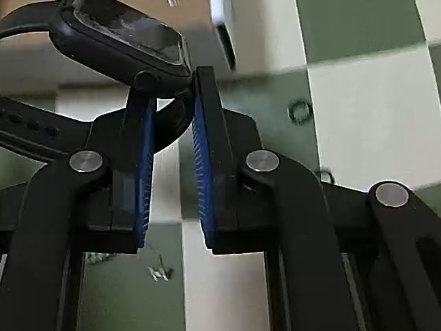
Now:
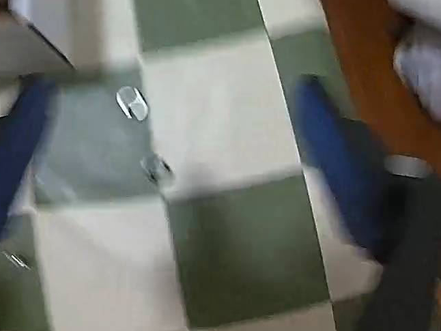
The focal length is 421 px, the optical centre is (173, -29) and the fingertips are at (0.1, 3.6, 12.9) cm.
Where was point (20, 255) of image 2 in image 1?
[160, 267]
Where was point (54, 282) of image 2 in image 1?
[192, 296]
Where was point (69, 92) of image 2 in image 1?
[228, 93]
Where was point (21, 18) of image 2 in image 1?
[215, 11]
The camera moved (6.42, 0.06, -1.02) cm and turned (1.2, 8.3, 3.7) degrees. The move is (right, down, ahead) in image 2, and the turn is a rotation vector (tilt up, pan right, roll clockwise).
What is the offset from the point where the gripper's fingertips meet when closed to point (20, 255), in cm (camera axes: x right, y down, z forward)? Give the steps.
Same point in image 1: (160, 267)
Lens distortion: too large to triangulate
Depth ≈ 19.0 cm
Right of the camera ≈ -8.8 cm
Down from the camera ≈ 16.4 cm
Offset = (right, down, depth) − fingertips = (-8.8, 16.4, 19.0) − (0.1, 3.6, 12.9) = (-8.9, 12.8, 6.1) cm
If I closed now, would that point be between the fingertips? no
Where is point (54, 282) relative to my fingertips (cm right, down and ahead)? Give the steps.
Same point in image 1: (192, 296)
Lens distortion: too large to triangulate
Depth ≈ 18.1 cm
Right of the camera ≈ -6.7 cm
Down from the camera ≈ 17.5 cm
Offset = (right, down, depth) − fingertips = (-6.7, 17.5, 18.1) − (0.1, 3.6, 12.9) = (-6.8, 13.9, 5.2) cm
If I closed now, would that point be between the fingertips? no
